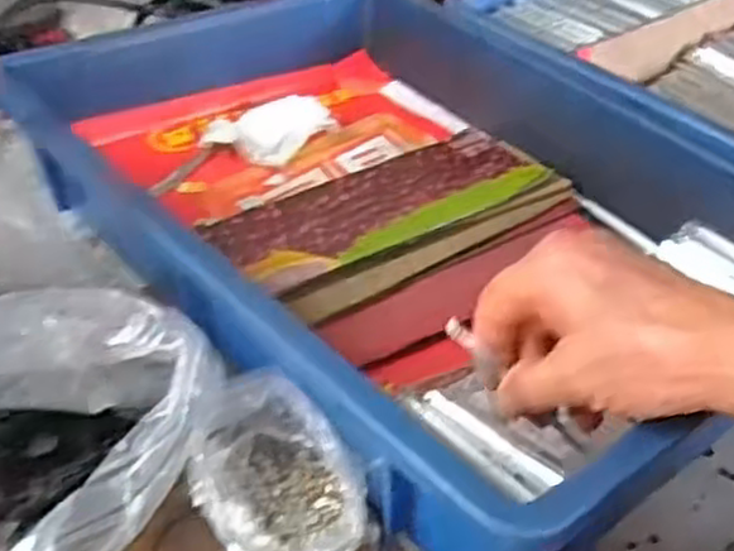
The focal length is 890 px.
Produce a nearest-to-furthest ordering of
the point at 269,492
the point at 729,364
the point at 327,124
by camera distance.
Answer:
the point at 729,364 < the point at 269,492 < the point at 327,124

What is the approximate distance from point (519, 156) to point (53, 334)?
318mm

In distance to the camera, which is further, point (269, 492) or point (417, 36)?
point (417, 36)

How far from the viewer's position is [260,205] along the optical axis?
0.54 m

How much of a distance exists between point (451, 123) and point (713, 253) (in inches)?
8.70

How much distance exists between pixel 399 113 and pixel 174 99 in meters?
0.15

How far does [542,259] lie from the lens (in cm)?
32.1

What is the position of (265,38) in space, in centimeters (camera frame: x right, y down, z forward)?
(-6.9, -16.8, 65.0)

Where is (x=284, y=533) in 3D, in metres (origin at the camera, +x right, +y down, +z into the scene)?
(-0.031, 0.103, 0.361)

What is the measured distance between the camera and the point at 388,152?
60.7cm

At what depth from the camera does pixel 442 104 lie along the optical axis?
646mm

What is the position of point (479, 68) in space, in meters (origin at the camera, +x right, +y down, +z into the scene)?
(0.078, -0.141, 0.603)

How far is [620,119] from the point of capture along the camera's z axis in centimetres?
52.5

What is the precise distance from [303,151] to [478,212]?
0.14m

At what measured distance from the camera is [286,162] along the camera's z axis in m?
0.58

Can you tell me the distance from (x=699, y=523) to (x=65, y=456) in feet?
0.90

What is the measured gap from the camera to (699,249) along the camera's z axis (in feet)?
1.60

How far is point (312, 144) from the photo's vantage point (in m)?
0.60

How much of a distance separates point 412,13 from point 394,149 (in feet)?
0.34

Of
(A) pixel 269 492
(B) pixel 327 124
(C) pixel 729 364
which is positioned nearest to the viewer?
(C) pixel 729 364

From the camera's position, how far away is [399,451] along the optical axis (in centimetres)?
30.6
